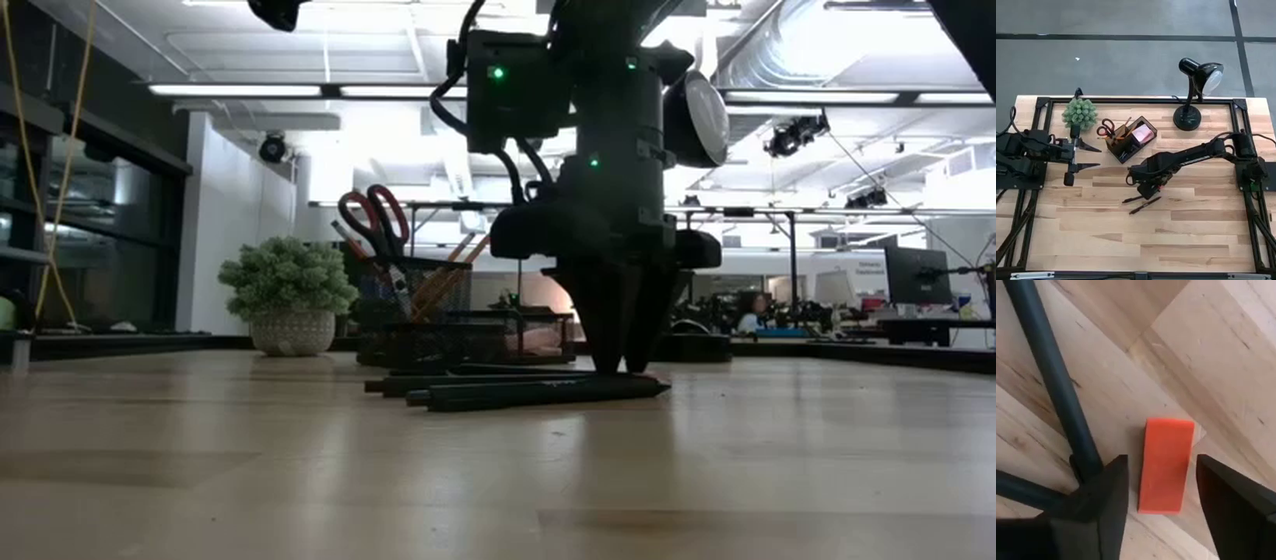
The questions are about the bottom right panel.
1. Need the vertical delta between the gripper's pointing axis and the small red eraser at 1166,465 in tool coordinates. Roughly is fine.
down: 1 mm
